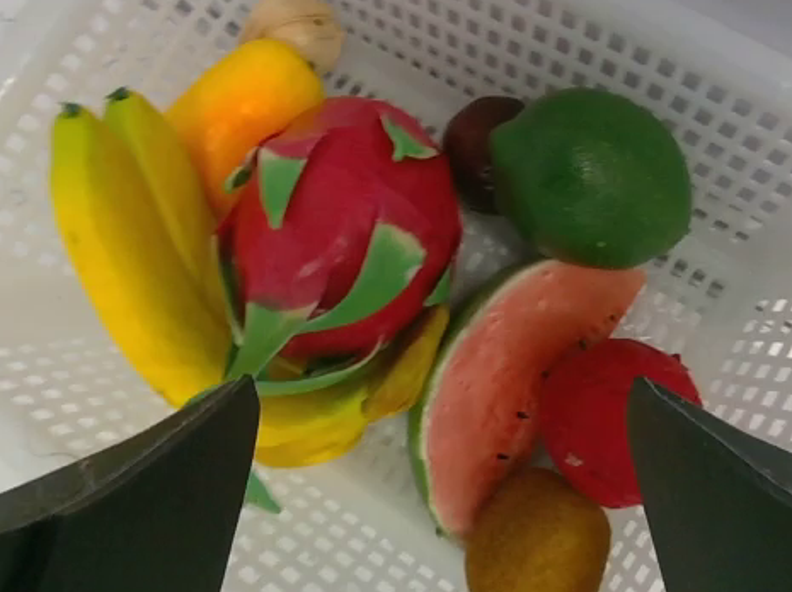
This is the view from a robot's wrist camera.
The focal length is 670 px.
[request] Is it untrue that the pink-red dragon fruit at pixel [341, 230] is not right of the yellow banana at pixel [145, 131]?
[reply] Yes.
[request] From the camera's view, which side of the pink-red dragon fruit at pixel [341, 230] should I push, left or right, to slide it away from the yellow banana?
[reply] Left.
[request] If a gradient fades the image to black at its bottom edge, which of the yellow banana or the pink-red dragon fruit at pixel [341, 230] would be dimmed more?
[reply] The pink-red dragon fruit.
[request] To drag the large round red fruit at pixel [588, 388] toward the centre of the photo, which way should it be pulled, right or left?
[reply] Left.
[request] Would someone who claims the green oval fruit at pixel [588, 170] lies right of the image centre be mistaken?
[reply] No.
